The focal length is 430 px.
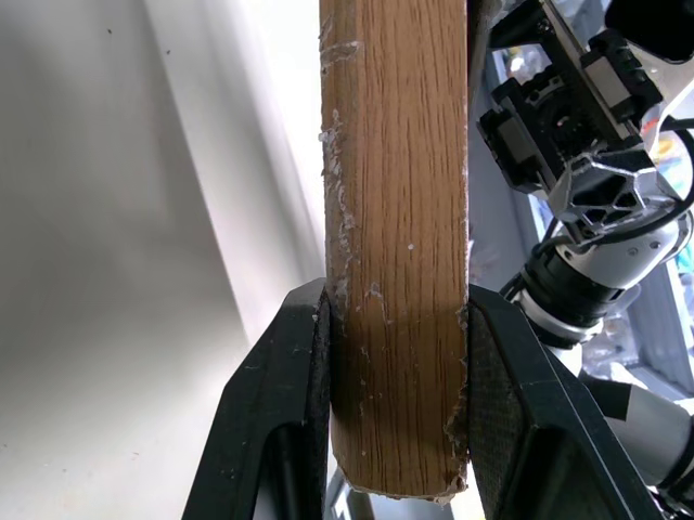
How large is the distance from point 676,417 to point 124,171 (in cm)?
39.4

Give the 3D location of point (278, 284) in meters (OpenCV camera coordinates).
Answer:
(-0.038, 0.013, 0.239)

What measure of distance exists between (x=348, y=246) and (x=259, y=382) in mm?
29

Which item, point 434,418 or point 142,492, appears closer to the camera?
point 434,418

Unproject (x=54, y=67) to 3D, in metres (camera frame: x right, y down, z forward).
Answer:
(-0.086, -0.057, 0.124)

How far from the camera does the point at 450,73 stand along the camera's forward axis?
8.0cm

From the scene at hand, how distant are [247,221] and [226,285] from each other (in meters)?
0.04

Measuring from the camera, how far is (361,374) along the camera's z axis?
0.08 m

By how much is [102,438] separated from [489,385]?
0.332ft

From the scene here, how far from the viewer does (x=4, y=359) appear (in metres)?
0.09

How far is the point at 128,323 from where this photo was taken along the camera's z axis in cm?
12.9

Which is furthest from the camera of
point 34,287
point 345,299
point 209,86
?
point 209,86

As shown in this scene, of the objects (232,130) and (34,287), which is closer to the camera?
(34,287)

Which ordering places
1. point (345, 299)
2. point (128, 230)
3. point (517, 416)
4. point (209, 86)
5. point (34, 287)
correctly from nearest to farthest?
point (517, 416) → point (345, 299) → point (34, 287) → point (128, 230) → point (209, 86)

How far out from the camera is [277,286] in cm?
23.6

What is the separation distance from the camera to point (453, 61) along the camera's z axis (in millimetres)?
80

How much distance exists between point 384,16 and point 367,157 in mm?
28

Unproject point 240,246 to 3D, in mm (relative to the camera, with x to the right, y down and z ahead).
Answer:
(-51, -7, 206)

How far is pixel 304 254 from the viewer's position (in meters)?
0.29

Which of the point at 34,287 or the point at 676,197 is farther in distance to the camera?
the point at 676,197

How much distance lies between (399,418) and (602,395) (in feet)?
1.09

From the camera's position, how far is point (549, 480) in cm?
6.0

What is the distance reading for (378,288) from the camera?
3.08 inches
